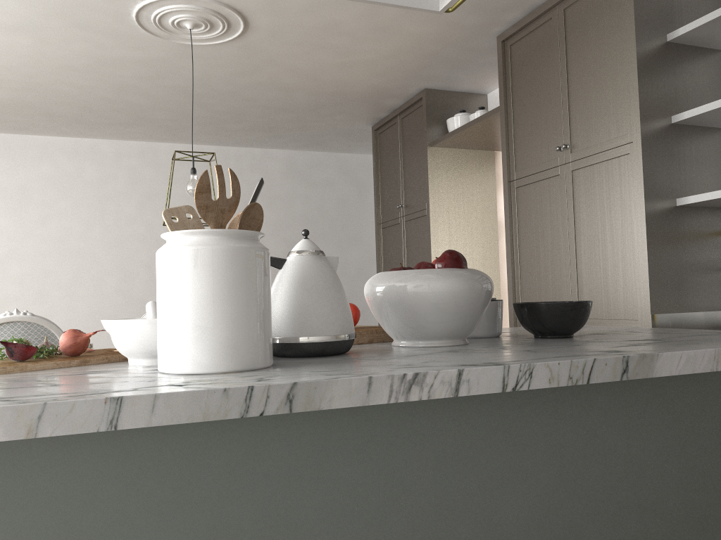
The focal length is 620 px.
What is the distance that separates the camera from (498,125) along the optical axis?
408 centimetres

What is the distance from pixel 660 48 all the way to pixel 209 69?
271 cm

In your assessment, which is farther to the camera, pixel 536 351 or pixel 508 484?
pixel 536 351

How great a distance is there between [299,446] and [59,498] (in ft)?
0.99

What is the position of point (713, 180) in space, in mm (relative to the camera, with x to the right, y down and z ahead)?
(1616, -411, 2858)

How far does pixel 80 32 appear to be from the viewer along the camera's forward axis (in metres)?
3.50

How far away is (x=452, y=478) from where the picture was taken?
94 centimetres

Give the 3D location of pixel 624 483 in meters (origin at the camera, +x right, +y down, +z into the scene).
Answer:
(0.45, 0.36, 1.06)

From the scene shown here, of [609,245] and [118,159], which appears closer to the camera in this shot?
[609,245]

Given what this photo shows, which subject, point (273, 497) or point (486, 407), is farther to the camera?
point (486, 407)

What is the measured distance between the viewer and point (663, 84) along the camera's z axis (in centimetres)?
278

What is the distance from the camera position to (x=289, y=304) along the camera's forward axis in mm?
1099

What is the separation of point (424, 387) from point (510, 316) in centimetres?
292

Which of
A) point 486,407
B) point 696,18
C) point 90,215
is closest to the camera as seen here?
point 486,407

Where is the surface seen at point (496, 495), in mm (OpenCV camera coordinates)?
(210, 350, 968)

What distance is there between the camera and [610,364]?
0.95 m

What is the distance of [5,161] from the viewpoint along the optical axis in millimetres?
5434

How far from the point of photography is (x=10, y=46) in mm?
3653

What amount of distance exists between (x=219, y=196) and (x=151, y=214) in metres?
5.26

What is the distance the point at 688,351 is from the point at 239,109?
4475 millimetres

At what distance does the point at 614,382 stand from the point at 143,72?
3884mm

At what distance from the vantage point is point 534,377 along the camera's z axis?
895 mm

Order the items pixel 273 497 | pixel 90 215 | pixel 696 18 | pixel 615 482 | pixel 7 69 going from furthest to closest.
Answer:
pixel 90 215 → pixel 7 69 → pixel 696 18 → pixel 615 482 → pixel 273 497
